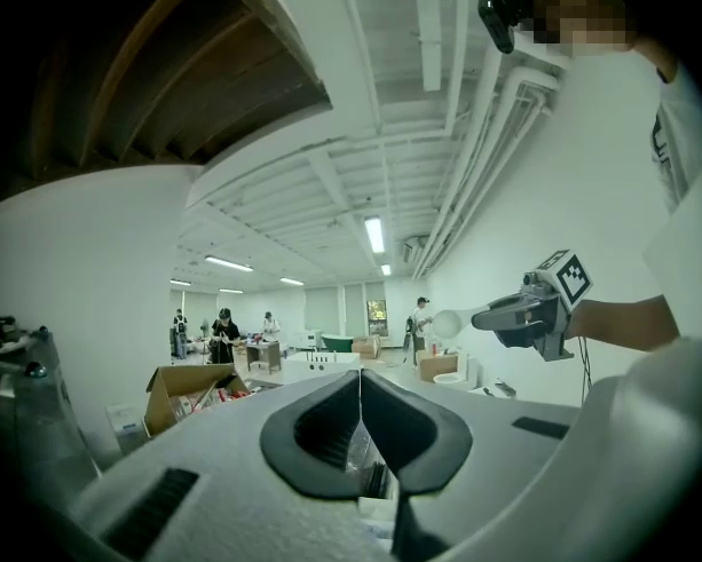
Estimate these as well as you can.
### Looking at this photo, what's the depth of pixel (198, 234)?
239.5 cm.

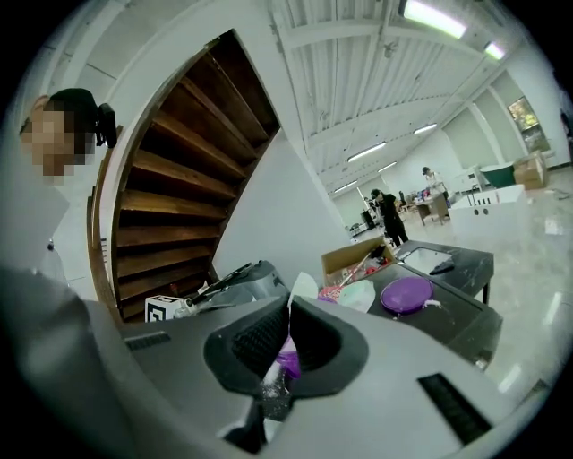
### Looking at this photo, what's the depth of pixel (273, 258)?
161.9 cm.

